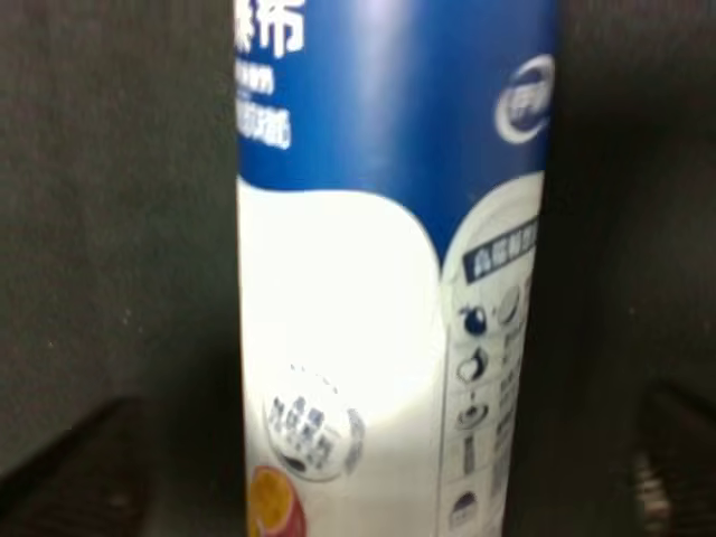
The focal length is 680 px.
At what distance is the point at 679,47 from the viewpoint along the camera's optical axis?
0.486 feet

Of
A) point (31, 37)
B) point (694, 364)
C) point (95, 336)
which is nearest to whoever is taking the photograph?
point (31, 37)

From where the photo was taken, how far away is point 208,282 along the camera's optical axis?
0.150 meters

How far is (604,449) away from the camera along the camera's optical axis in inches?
7.01

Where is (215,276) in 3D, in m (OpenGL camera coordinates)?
(-0.031, -0.003, -0.149)

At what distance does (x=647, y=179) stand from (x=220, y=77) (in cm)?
9.7

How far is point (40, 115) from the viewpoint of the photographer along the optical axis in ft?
0.438

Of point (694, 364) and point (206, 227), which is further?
point (694, 364)

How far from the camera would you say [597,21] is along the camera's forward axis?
144 mm

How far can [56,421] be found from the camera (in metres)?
0.155

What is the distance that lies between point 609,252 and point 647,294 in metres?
0.016

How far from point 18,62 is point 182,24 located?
32mm

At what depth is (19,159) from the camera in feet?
0.445

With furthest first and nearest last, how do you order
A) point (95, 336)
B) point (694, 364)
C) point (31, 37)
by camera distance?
point (694, 364) > point (95, 336) > point (31, 37)

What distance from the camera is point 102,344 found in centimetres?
15.1

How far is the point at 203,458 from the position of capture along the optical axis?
162 millimetres

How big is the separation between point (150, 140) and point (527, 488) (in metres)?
0.126

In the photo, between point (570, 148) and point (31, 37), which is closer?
point (31, 37)

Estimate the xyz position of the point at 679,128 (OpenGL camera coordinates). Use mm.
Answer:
(72, 31, -154)

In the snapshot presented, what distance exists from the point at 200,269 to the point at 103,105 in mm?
38

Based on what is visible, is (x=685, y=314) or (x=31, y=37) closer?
(x=31, y=37)

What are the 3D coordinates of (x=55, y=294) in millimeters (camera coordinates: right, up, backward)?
(-64, -6, -146)
